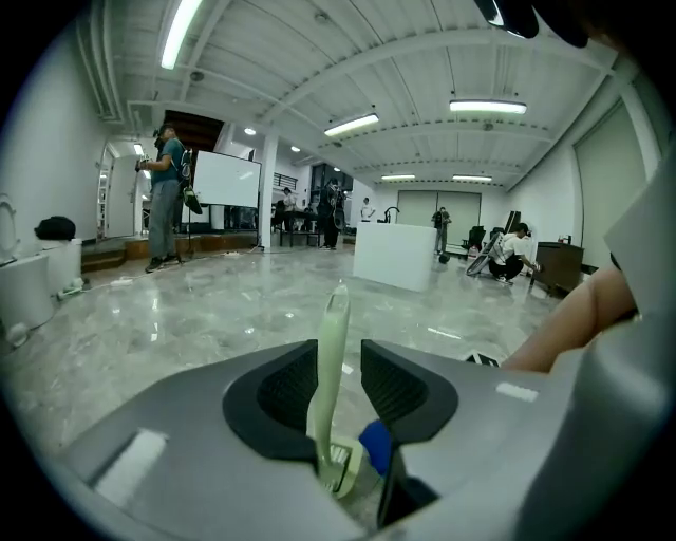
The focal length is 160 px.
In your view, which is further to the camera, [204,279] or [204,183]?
[204,183]

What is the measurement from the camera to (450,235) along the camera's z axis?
5582 mm

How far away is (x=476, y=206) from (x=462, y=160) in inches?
96.53

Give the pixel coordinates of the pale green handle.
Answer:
(329, 349)

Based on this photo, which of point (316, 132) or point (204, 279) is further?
point (316, 132)

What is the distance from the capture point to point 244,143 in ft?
19.645

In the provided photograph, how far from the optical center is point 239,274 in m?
1.357

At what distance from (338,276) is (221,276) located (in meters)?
1.113

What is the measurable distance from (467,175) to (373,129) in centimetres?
306.1

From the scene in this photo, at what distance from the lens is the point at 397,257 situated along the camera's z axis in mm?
1338

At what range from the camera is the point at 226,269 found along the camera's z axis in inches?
56.93

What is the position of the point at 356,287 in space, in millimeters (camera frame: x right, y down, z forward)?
(131, 185, 1292)

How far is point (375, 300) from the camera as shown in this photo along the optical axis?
1068mm

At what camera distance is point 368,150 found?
3824 mm

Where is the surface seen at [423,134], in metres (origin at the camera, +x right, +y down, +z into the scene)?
(1.650, -2.621, 2.431)

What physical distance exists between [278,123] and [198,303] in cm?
386.3

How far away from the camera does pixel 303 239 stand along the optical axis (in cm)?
412.5

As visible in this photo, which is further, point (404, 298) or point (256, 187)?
point (256, 187)
